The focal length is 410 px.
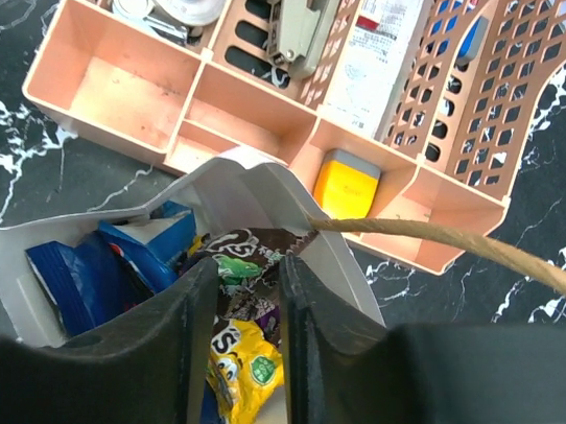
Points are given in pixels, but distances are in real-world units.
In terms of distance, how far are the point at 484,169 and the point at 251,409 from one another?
0.26 meters

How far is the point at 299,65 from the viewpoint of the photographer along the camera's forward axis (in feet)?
1.07

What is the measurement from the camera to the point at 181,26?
0.30m

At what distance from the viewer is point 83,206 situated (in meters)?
0.30

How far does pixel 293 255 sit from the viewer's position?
0.487ft

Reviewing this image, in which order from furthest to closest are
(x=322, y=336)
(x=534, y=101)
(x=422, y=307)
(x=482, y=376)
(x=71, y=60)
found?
(x=422, y=307), (x=534, y=101), (x=71, y=60), (x=322, y=336), (x=482, y=376)

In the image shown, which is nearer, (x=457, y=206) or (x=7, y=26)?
(x=7, y=26)

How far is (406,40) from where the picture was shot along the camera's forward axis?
35.9 centimetres

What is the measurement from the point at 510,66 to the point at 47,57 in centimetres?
38.3

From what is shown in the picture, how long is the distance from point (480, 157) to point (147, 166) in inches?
12.60

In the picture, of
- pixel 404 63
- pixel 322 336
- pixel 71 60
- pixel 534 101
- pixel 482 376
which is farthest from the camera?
pixel 404 63

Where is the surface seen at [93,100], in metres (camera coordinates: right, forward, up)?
(-0.143, 0.305, 0.084)

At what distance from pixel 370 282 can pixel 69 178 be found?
26.6cm

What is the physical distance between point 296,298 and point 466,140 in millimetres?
338

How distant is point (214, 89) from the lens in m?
0.28

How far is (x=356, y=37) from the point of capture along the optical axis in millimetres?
352

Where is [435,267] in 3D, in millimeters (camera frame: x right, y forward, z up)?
(131, 354, -48)

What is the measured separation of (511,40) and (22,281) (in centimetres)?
41.9

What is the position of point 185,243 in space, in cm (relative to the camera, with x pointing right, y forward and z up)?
(-6.2, 25.7, -2.0)

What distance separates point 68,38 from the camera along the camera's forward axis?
246mm

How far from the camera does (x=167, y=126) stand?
322mm

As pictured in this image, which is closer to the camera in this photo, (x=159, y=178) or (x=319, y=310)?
(x=319, y=310)

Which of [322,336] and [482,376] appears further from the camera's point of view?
[322,336]
